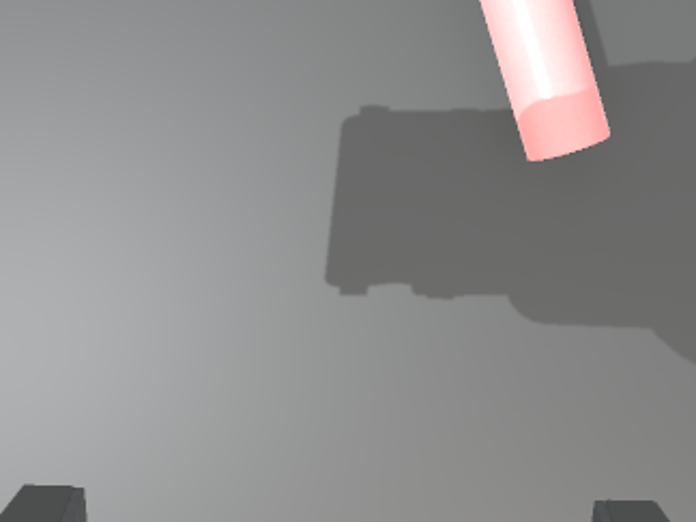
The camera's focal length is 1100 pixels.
Q1. Range to the point at x=359, y=192?
A) 7.8 inches B) 1.1 inches C) 2.1 inches D) 4.1 inches
A1. A) 7.8 inches

Q2. depth from camera for the point at x=293, y=447
A) 5.8 inches B) 4.1 inches C) 8.2 inches
A2. C) 8.2 inches

Q3. Give me the depth of the point at x=179, y=200.
A) 35.6 inches B) 16.7 inches C) 7.9 inches
A3. C) 7.9 inches

Q4. From this vantage point, how far off is the point at x=245, y=261?
A) 7.9 inches B) 3.9 inches C) 1.9 inches
A4. A) 7.9 inches

Q5. So how far away from us is the point at x=583, y=471 in this picture?
A) 4.5 inches B) 8.1 inches
A5. B) 8.1 inches

Q6. Quick one: depth of the point at x=677, y=84?
A) 7.6 inches B) 14.2 inches
A6. A) 7.6 inches

Q7. Using depth, how far is the point at x=677, y=84 from the point at x=293, y=447?
A) 2.0 inches B) 3.8 inches C) 1.1 inches D) 0.6 inches
A7. B) 3.8 inches

Q8. What's the distance between the point at x=583, y=471 and the point at x=179, y=200?
A) 1.9 inches B) 3.5 inches
A8. B) 3.5 inches

